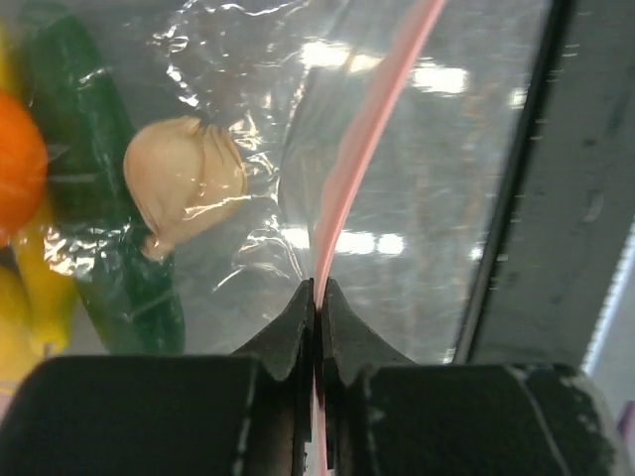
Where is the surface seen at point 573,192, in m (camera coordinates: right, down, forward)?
(0.190, -0.035, 0.292)

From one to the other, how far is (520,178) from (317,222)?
154 mm

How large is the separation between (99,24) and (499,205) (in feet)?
0.895

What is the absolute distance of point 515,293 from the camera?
1.008 feet

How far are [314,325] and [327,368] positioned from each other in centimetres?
3.2

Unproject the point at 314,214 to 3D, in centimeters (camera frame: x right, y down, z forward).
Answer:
(-0.6, -1.6, 25.2)

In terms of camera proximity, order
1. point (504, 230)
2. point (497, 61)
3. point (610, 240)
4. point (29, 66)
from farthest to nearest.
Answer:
point (610, 240) > point (504, 230) > point (497, 61) > point (29, 66)

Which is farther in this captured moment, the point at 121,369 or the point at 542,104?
the point at 542,104

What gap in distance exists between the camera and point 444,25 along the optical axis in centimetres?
23.8

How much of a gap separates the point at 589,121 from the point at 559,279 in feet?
0.402

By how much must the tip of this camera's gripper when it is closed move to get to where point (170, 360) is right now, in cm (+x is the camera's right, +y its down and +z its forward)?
(-1.2, -0.8, -11.4)

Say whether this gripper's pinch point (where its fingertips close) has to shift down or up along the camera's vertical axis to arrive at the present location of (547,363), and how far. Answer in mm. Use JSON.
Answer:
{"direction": "down", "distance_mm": 90}

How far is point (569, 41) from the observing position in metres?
0.259

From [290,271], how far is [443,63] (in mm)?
165

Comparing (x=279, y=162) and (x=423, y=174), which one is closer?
(x=279, y=162)

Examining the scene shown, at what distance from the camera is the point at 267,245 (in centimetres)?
25.1

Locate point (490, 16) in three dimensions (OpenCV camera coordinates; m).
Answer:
(0.106, -0.141, 0.243)

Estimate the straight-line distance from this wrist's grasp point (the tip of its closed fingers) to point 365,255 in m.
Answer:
0.124

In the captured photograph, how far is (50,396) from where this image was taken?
32 mm

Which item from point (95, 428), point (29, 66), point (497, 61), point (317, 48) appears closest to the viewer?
point (95, 428)

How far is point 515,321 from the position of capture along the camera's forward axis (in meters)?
0.315

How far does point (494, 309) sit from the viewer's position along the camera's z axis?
0.307 meters

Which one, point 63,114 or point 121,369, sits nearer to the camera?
point 121,369

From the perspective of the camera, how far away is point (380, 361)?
0.245 ft

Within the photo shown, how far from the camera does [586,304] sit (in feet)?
1.071

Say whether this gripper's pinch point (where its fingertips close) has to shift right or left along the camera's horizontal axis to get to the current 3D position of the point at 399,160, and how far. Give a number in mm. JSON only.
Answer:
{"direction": "right", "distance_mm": 52}

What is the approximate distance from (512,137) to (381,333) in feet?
0.553
